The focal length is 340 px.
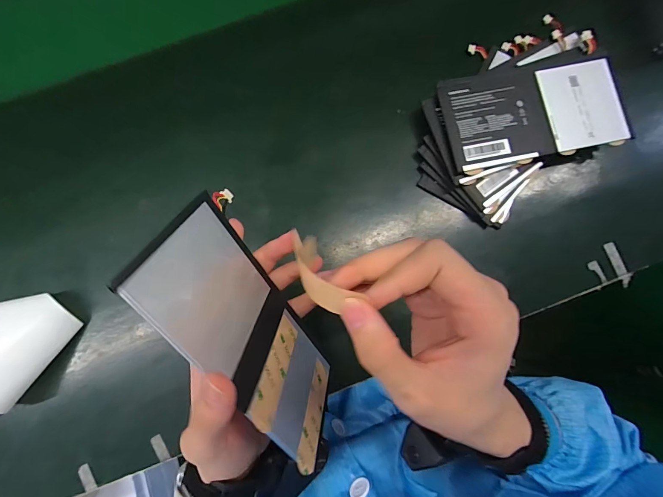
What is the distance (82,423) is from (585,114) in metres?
0.550

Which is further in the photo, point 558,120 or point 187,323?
point 558,120

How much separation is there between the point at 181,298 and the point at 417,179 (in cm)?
25.9

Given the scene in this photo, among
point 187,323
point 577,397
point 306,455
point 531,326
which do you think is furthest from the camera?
point 531,326

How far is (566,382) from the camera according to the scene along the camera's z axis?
0.291m

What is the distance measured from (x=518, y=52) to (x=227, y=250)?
35.8 centimetres

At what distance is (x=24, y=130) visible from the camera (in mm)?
336

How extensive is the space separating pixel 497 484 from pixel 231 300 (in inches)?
9.90

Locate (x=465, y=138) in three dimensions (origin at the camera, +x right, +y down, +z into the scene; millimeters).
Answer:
(123, -102, 325)

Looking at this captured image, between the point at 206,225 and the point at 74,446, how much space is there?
0.272 meters

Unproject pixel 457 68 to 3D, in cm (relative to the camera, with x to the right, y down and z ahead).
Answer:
(12.9, -18.6, 36.8)

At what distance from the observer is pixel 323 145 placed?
0.357 meters

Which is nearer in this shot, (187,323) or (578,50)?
(187,323)

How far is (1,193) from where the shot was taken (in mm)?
329

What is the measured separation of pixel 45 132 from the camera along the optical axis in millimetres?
336

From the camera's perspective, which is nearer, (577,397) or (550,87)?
(577,397)

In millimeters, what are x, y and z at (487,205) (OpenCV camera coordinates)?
(148, -40, 334)

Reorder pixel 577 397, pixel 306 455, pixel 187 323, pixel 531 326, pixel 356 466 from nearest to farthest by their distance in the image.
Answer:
pixel 187 323
pixel 306 455
pixel 577 397
pixel 356 466
pixel 531 326

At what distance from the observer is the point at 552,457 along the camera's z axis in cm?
25.2

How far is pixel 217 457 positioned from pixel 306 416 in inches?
2.56

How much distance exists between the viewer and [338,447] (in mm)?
335

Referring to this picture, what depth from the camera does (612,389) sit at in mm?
676

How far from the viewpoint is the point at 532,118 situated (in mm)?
332
